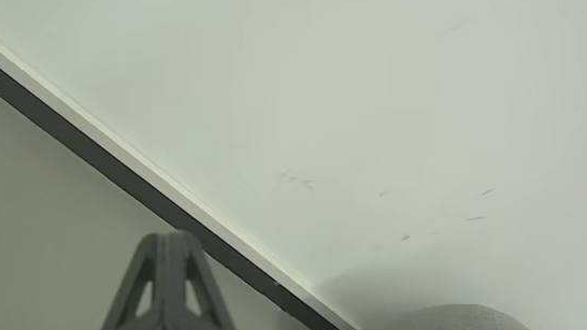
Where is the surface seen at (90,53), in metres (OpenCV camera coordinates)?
(-0.251, -0.144, 0.637)

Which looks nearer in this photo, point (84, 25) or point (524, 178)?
point (84, 25)

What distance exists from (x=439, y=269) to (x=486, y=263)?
66 mm

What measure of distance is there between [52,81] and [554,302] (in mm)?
834

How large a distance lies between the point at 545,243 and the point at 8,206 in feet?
2.46

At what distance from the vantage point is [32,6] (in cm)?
59.9

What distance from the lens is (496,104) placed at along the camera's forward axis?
27.89 inches

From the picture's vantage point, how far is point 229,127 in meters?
0.71

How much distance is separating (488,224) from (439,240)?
6.8 cm

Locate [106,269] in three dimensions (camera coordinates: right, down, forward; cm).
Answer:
(-24.2, 13.6, 64.8)

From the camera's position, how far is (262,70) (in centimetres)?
66.7

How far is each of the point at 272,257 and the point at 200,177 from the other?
0.615 feet

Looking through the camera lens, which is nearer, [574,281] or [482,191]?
[482,191]

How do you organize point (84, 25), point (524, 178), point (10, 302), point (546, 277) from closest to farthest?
1. point (10, 302)
2. point (84, 25)
3. point (524, 178)
4. point (546, 277)

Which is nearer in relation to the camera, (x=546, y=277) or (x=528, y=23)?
(x=528, y=23)

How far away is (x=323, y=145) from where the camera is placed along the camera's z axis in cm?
73.0

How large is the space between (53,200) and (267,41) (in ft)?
1.10

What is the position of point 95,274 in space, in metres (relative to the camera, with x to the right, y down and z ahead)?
(-0.251, 0.140, 0.627)

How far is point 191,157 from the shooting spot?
2.392ft

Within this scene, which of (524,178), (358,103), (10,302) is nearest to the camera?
(10,302)

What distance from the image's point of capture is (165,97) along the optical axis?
2.220 ft

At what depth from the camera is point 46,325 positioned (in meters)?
0.53

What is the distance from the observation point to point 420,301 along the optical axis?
0.90 m
